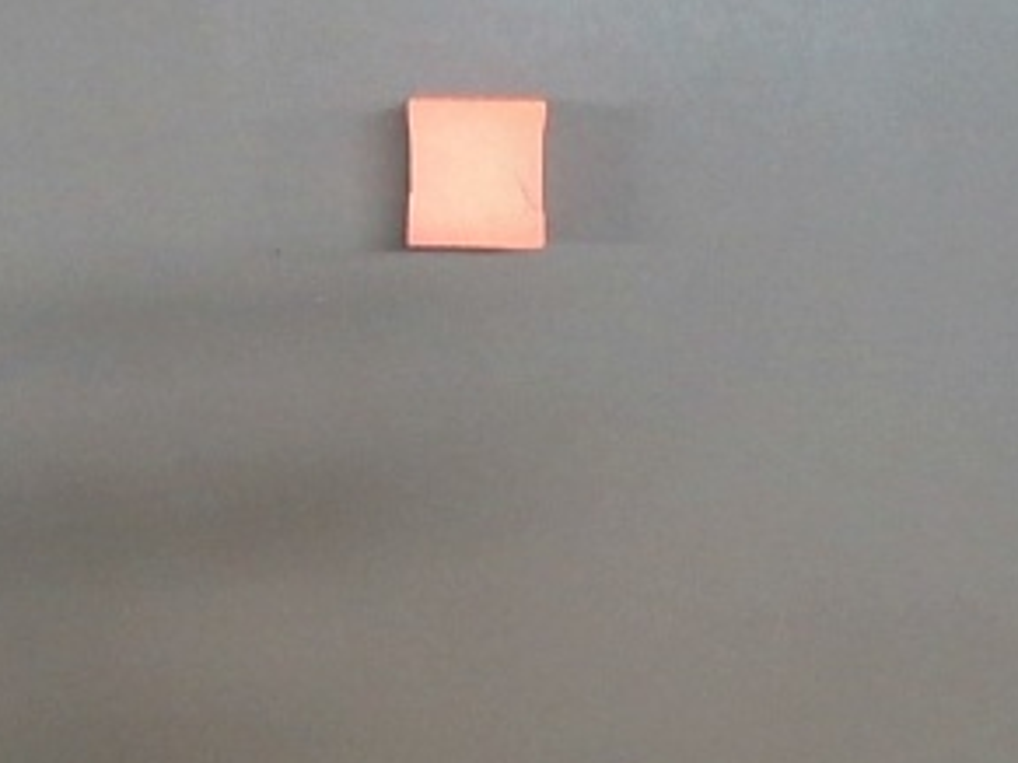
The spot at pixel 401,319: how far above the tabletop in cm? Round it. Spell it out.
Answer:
Zero centimetres.
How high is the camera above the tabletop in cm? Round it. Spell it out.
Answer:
Sixty-four centimetres.
